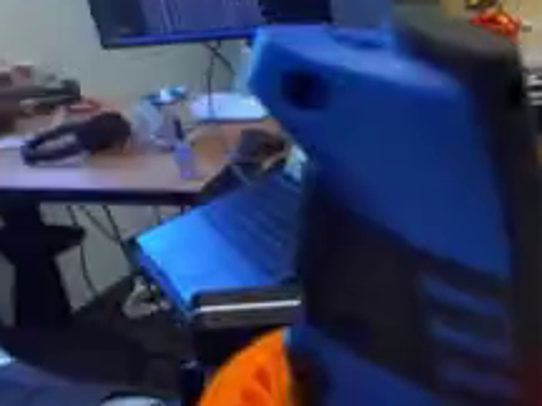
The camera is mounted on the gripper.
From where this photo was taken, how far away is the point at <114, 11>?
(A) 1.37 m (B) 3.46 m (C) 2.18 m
C
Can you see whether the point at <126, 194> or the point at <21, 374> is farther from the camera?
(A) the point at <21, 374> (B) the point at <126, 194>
B
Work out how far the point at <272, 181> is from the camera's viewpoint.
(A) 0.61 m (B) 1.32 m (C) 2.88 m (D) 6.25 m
B
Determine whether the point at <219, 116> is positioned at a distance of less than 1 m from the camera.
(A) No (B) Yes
A
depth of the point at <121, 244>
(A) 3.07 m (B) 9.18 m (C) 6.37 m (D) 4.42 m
A
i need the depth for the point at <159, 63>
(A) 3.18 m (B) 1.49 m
A
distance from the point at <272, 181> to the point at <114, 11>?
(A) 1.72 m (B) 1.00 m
B
